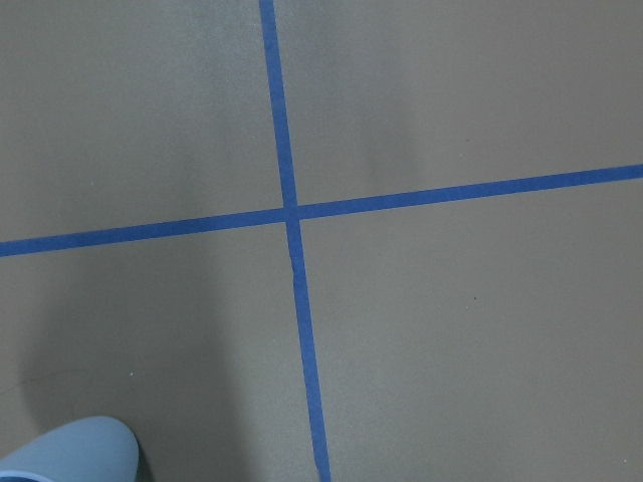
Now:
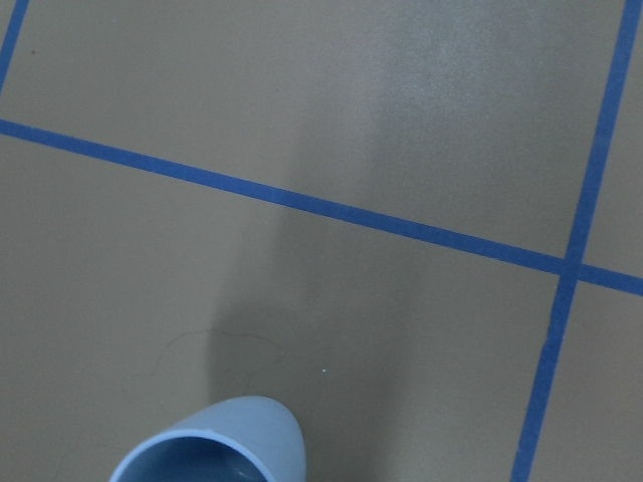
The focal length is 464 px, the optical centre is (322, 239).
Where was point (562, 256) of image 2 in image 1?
[281, 206]
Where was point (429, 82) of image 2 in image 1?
[122, 101]
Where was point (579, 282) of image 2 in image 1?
[301, 221]
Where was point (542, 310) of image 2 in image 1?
[282, 254]
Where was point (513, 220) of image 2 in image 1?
[234, 192]
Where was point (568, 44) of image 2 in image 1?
[222, 33]
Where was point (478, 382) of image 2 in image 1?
[256, 329]
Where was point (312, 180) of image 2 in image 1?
[55, 220]
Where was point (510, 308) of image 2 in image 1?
[258, 262]
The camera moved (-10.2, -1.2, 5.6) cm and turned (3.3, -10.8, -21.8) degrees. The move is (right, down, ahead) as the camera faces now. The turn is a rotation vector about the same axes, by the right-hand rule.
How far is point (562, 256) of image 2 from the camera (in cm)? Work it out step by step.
In image 1: (281, 206)
Lens distortion: small
Corrected for the turn = (281, 206) rotated by (-3.3, 10.8, 21.8) degrees = (377, 236)
Shift in x = 377 - 562 = -185 px
Pixels from centre = 377 - 322 = 55 px
Depth = (focal length × move right - pixels from centre × move ahead) / shift = (464 × (-10.2) - 55 × 5.6) / (-185) = (-4732.8 - 308) / (-185) = -5040.8 / (-185) = 27.2 cm
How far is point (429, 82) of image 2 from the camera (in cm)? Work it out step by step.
In image 1: (122, 101)
Lens distortion: small
Corrected for the turn = (122, 101) rotated by (-3.3, 10.8, 21.8) degrees = (275, 91)
Shift in x = 275 - 429 = -154 px
Pixels from centre = 275 - 322 = -47 px
Depth = (focal length × move right - pixels from centre × move ahead) / shift = (464 × (-10.2) - (-47) × 5.6) / (-154) = (-4732.8 - (-263.2)) / (-154) = -4469.6 / (-154) = 29.0 cm
